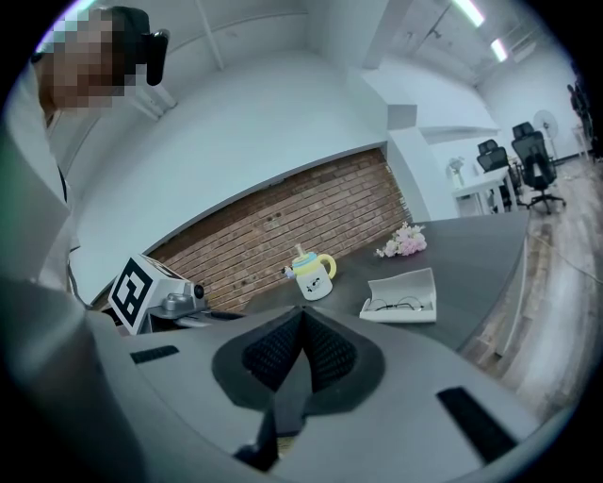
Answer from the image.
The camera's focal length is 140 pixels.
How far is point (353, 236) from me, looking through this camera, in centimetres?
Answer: It's roughly 106.4cm from the lens.
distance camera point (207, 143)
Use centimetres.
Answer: About 87.2cm.
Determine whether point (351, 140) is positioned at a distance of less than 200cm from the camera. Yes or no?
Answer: Yes
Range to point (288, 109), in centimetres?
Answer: Its depth is about 91.0cm.
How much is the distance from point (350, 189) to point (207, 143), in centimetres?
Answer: Approximately 119.6cm.
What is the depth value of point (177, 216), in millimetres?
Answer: About 865mm.
